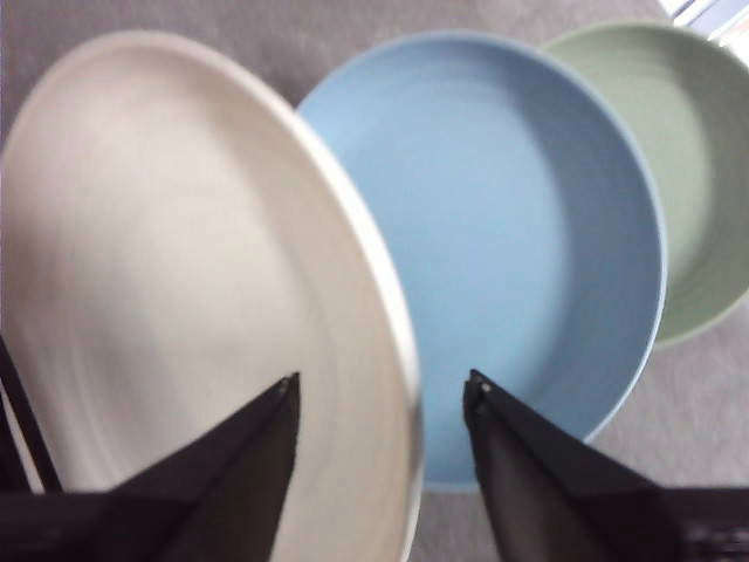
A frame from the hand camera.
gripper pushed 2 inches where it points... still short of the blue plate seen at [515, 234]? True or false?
True
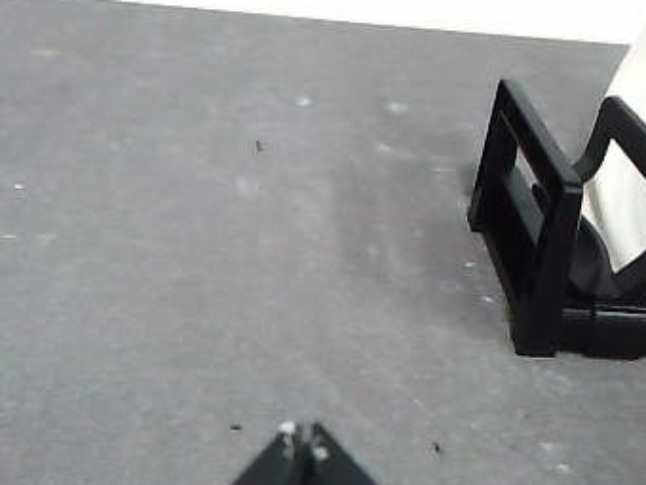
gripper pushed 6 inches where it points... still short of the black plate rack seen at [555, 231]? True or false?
True
